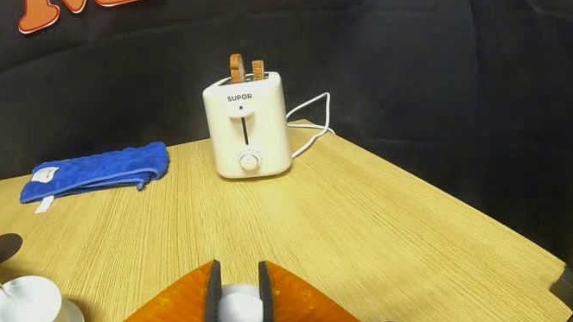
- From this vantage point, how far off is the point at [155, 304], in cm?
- Estimated at 9.2 cm.
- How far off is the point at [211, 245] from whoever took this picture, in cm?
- 28.8 cm from the camera.
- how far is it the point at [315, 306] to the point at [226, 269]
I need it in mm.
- They're about 169 mm apart.
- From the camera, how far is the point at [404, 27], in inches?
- About 20.0 in from the camera.
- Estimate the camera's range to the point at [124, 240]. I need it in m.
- It's about 0.297 m away.
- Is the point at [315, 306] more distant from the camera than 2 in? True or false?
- True
